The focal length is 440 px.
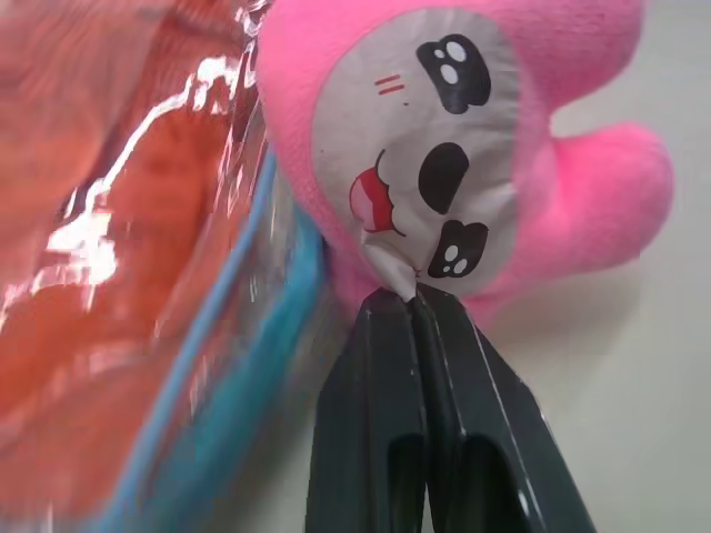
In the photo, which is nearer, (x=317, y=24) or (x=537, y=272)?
(x=317, y=24)

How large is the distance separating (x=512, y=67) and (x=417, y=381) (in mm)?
61

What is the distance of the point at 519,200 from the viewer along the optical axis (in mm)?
95

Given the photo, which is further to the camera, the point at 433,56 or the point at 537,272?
the point at 537,272

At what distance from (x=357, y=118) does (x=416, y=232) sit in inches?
0.99

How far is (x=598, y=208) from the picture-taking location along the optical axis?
10.4 cm

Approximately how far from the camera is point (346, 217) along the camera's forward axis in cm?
8.5

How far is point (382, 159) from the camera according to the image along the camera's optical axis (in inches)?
3.12

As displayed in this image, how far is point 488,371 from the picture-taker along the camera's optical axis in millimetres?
65

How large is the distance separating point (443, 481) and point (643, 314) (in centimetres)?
11.3

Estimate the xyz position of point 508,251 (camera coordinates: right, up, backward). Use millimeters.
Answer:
(36, 4, -104)

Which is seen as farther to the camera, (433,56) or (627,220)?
(627,220)

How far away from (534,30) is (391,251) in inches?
1.94

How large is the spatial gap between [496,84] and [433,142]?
0.054 ft

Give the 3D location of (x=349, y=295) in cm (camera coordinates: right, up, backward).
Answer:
(-0.1, -0.6, -10.2)

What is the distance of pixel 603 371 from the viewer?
0.132 metres

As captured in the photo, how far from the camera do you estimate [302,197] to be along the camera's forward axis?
3.46 inches

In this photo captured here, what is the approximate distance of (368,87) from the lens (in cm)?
7.6

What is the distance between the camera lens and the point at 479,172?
0.281 feet

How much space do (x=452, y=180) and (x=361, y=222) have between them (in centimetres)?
1.9

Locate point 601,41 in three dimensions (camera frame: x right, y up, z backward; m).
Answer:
(0.052, 0.048, -0.091)
